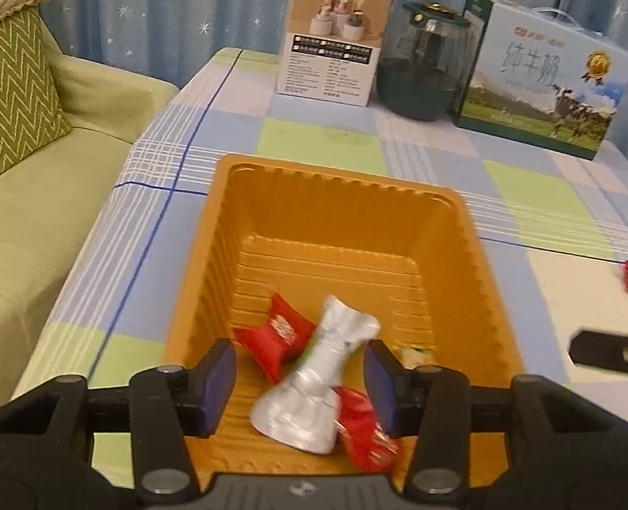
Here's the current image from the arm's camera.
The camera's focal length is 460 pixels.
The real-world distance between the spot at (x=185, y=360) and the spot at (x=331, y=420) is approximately 9.2 centimetres.
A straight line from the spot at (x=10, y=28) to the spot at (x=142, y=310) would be 95.5 centimetres long.
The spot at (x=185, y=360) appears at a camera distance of 23.2 centimetres.
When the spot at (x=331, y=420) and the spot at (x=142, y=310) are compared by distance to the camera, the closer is the spot at (x=331, y=420).
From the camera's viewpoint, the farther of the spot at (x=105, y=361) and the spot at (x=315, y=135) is the spot at (x=315, y=135).
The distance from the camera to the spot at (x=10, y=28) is 81.6 centimetres.
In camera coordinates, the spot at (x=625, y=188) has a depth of 64.0 centimetres.
